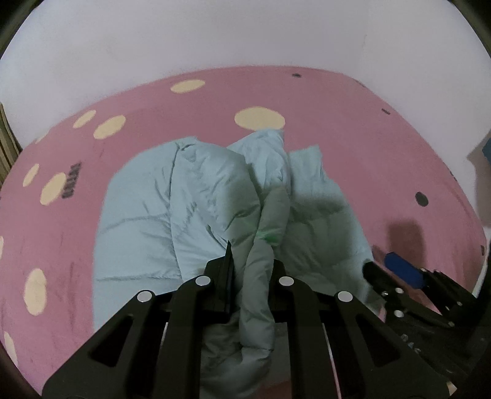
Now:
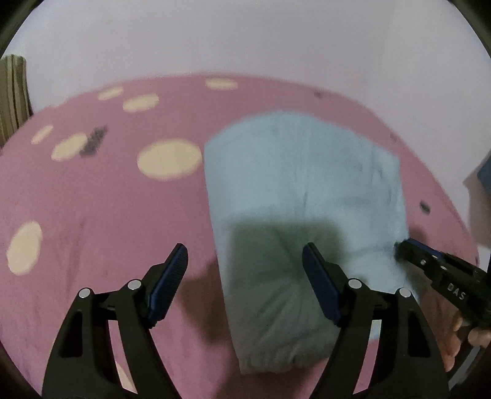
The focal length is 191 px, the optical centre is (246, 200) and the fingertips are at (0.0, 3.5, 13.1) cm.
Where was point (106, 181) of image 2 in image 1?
[84, 223]
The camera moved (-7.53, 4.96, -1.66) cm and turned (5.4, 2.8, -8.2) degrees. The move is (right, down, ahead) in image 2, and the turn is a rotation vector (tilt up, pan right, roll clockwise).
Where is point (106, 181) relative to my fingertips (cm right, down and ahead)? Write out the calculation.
Match in image 1: (84, 223)
Lens distortion: too large to triangulate
Depth ~ 23.7 cm
Right of the camera ~ -21.8 cm
Down from the camera ~ -3.0 cm
Offset = (right, down, depth) - fingertips = (-21.8, -3.0, 23.7) - (0.0, 3.5, 13.1) = (-21.8, -6.5, 10.6) cm
Between the fingers? no
